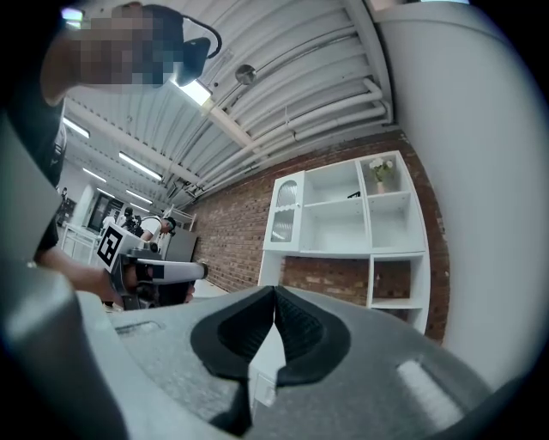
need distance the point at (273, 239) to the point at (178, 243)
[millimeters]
about 2271 millimeters
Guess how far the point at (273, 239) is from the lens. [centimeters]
about 98.2 centimeters
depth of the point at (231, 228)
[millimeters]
about 1962 millimeters
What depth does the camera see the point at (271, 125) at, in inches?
about 64.6 inches
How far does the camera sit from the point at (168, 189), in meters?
about 3.703 meters
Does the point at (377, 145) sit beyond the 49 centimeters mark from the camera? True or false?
true
